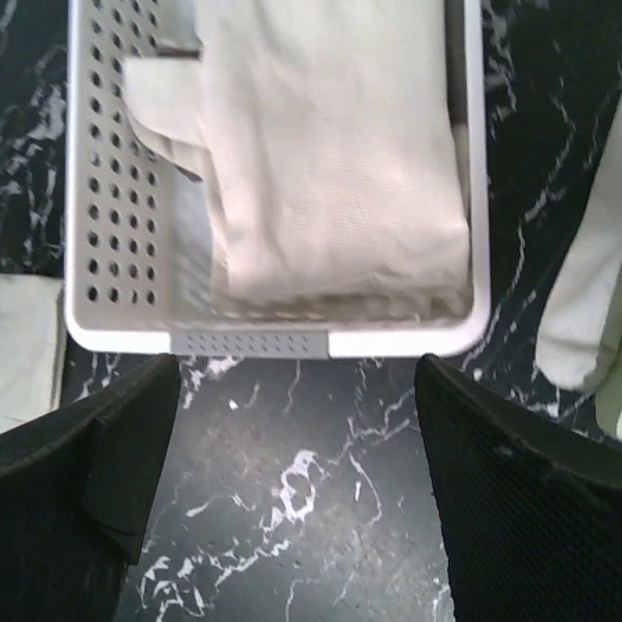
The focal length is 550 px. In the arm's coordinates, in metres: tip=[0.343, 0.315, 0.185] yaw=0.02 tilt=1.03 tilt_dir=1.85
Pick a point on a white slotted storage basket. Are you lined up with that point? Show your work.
White slotted storage basket: pixel (136, 261)
Spot straight below the gripper: (373, 363)
Offset right in the picture ≈ -0.155 m
Offset up in the picture ≈ 0.057 m
Picture right, in the arm's axes = (cos(yaw), sin(yaw)) = (cos(0.02), sin(0.02)) = (1.000, 0.020)
Picture up, in the arm's axes = (-sin(yaw), cos(yaw)) = (-0.020, 1.000)
Move = offset right × picture right + offset up × picture up = -0.155 × (1.000, 0.020) + 0.057 × (-0.020, 1.000) = (-0.156, 0.054) m
Target = tip + move = (0.343, 0.315) + (-0.156, 0.054) = (0.187, 0.369) m
Length of the move = √((-0.156)² + 0.054²) = 0.165 m
Lined up (within 0.02 m)? 0.165 ≥ 0.02, so no
